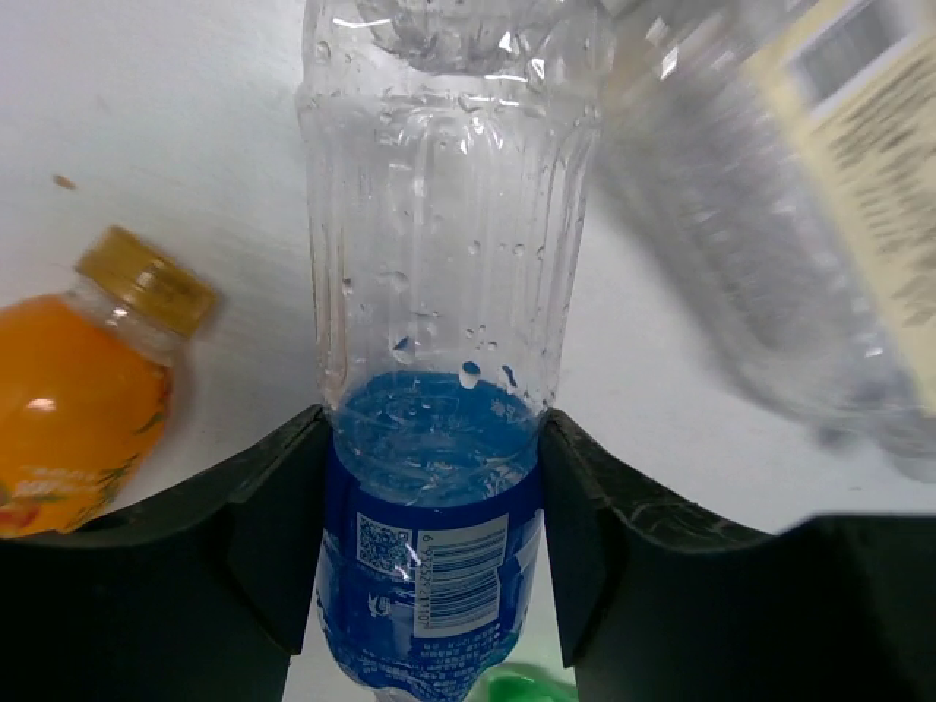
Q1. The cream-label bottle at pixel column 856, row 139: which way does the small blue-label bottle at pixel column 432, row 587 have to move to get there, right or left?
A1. right

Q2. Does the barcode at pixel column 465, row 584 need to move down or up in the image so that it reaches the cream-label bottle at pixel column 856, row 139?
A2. up

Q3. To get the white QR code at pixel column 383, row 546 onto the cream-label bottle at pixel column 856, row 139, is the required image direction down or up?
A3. up

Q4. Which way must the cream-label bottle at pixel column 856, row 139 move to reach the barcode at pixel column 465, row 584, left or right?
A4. left

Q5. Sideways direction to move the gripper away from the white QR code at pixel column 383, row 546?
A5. right

